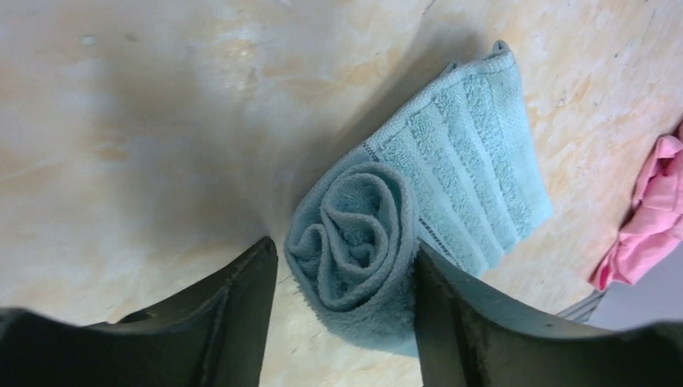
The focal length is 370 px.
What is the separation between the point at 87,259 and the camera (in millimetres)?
112

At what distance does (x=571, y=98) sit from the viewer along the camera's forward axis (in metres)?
0.251

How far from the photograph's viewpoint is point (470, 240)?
0.679 feet

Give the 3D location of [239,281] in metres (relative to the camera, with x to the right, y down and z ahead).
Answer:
(-0.027, 0.024, 0.099)

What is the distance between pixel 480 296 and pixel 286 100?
8.6 centimetres

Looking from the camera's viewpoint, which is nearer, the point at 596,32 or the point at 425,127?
the point at 425,127

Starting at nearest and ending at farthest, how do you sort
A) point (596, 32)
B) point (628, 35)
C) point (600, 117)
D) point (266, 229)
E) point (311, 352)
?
point (266, 229), point (311, 352), point (596, 32), point (628, 35), point (600, 117)

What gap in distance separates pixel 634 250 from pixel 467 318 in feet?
1.998

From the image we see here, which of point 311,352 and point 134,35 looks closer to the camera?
point 134,35

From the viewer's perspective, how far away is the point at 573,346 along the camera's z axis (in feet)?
0.146

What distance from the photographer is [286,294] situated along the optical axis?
0.565ft

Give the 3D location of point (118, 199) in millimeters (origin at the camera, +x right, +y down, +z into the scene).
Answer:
(-66, 2, 110)

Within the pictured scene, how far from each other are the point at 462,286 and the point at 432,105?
0.279ft

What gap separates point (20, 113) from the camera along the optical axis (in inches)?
3.46

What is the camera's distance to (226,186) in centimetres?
12.9

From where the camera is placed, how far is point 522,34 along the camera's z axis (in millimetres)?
187

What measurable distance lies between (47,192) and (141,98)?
3.5 centimetres

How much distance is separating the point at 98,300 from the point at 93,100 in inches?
2.59

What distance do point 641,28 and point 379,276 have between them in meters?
0.281

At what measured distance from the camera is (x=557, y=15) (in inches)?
7.76

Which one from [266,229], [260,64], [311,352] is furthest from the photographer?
[311,352]

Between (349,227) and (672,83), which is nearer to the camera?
(349,227)

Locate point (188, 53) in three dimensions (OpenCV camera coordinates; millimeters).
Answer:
(-43, -39, 103)
